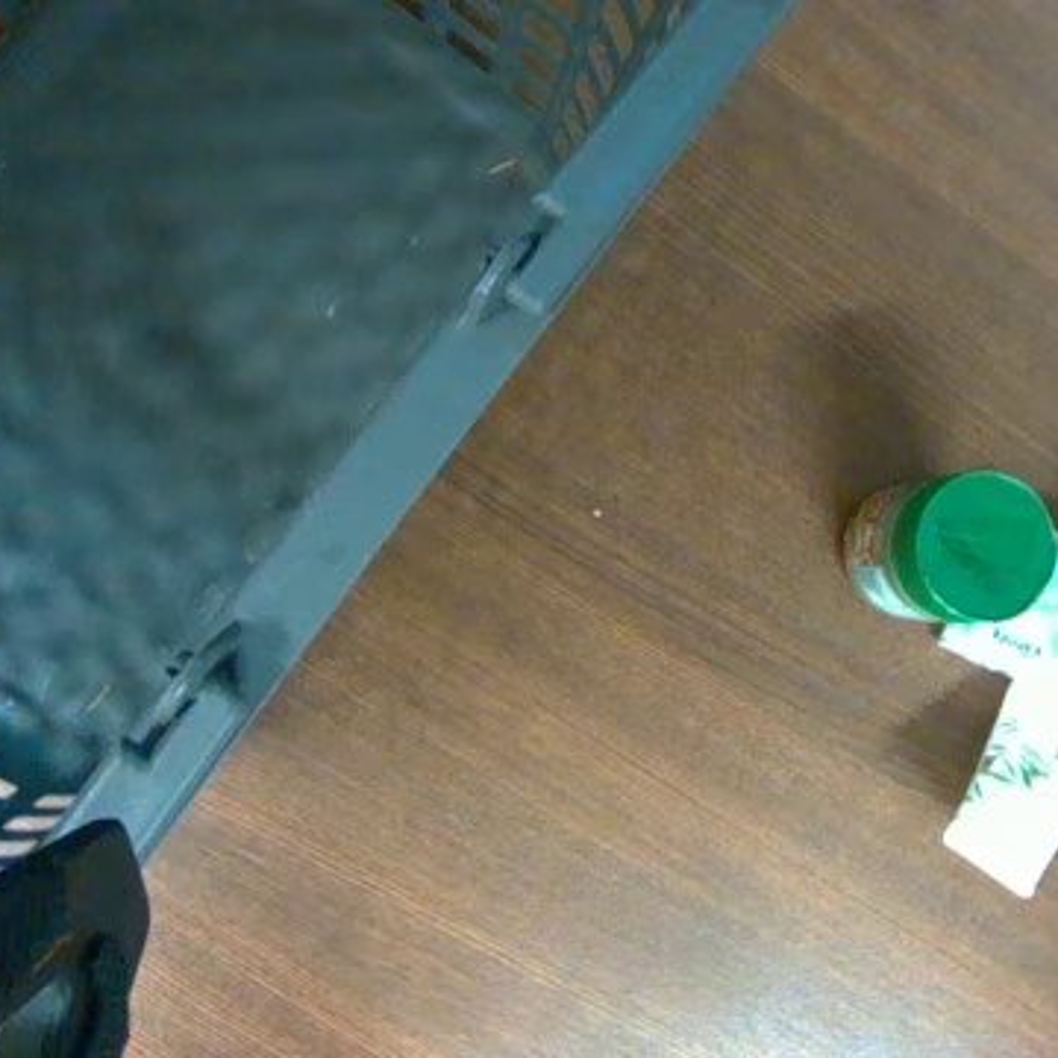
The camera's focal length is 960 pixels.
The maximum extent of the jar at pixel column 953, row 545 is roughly 95 mm.
